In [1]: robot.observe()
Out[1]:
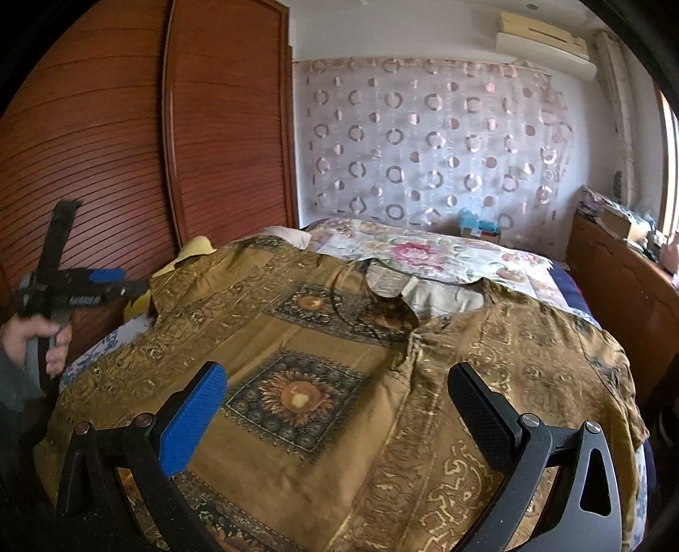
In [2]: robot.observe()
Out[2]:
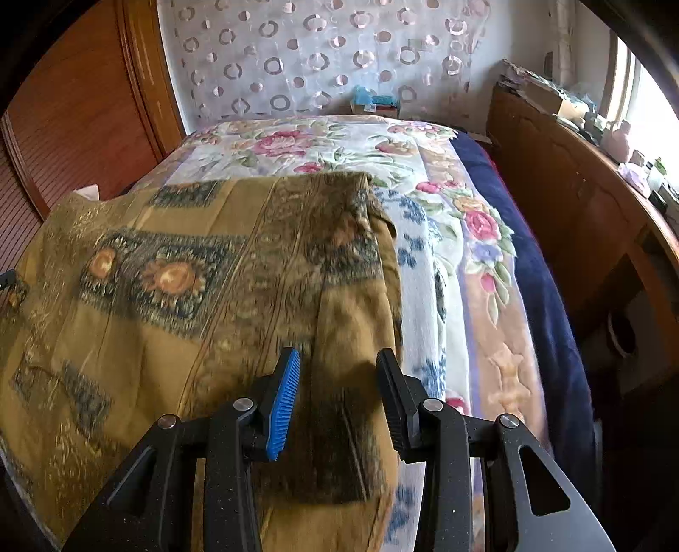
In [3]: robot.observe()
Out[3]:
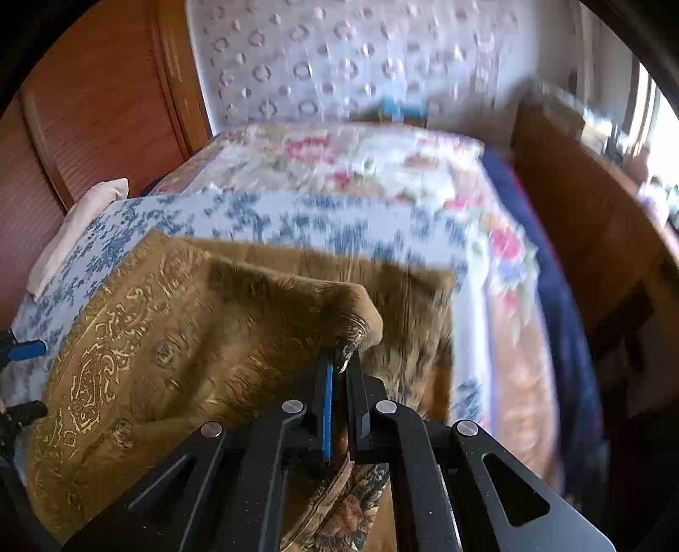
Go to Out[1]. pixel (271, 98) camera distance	38.9 in.
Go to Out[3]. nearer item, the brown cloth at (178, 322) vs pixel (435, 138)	The brown cloth at (178, 322).
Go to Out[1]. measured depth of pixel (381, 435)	6.8 in.
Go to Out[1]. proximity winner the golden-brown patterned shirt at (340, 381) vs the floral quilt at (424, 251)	The golden-brown patterned shirt.
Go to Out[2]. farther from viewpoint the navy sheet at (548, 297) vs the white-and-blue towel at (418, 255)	The navy sheet.
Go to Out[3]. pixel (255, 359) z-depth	6.2 in.
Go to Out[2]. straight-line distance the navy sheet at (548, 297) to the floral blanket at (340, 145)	36.4 in.
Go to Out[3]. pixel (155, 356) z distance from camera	6.3 in.
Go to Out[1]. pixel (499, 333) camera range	10.4 in.
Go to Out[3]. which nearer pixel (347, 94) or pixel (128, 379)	Pixel (128, 379).
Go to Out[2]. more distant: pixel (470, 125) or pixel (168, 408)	Pixel (470, 125).
